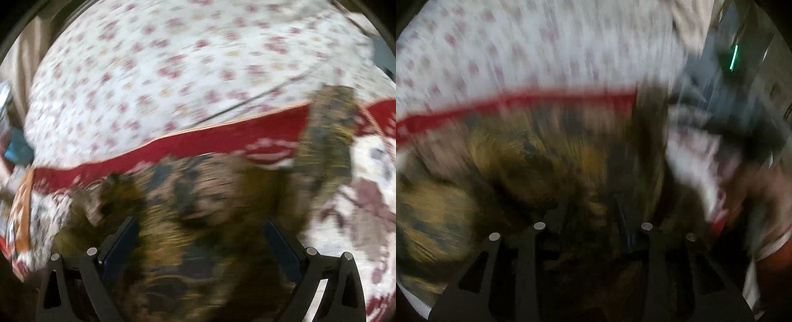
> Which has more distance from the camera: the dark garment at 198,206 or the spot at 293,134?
The spot at 293,134.
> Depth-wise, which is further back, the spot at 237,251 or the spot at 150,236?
The spot at 150,236.
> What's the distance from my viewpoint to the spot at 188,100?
305 mm.
